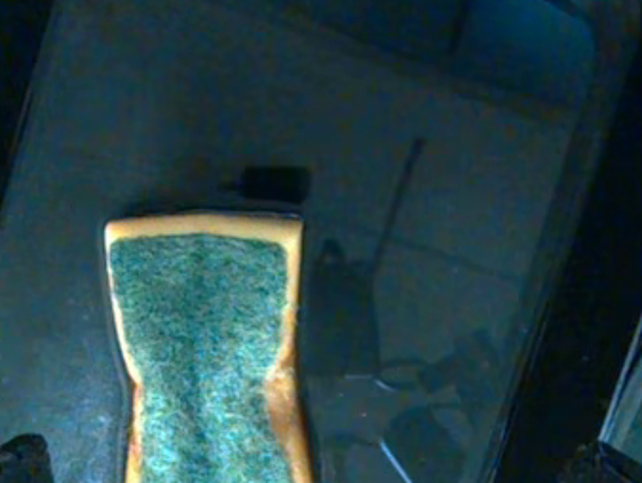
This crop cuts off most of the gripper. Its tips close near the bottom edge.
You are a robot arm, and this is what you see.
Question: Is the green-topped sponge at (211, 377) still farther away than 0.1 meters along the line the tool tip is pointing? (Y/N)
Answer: N

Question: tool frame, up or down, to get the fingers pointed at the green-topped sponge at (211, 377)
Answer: down

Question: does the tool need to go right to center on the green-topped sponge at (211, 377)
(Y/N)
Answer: N

